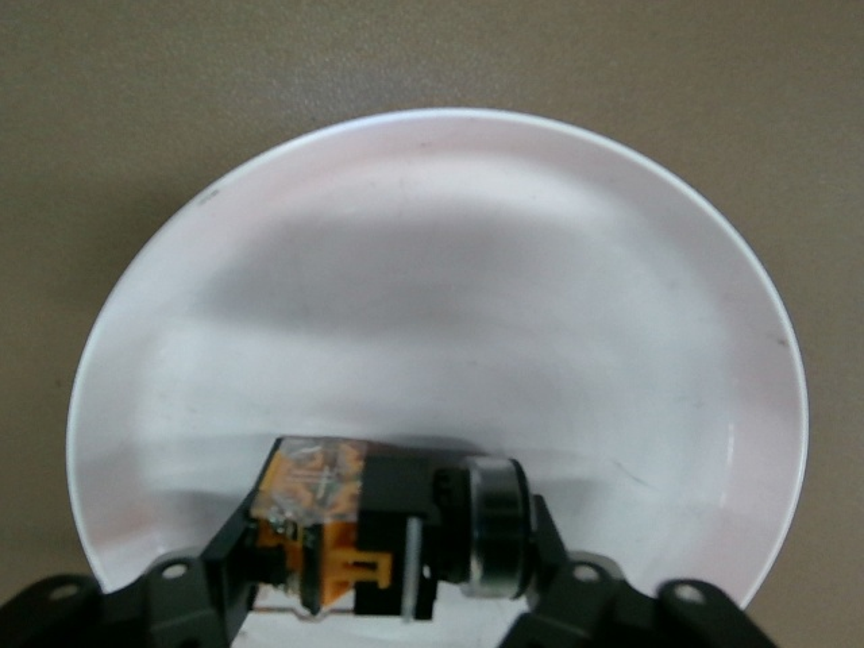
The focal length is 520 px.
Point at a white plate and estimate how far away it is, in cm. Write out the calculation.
Location: (488, 280)
Opposite edges: (88, 344), (800, 360)
Size in pixels = √((800 − 88)² + (360 − 344)²) = 712 px
Real size ≈ 17.0 cm
Depth = focal length × real size / size in pixels = 520 × 17.0 / 712 = 12.4 cm
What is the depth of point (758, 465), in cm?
13.9
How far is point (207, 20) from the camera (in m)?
0.117
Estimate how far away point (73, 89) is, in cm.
11.9
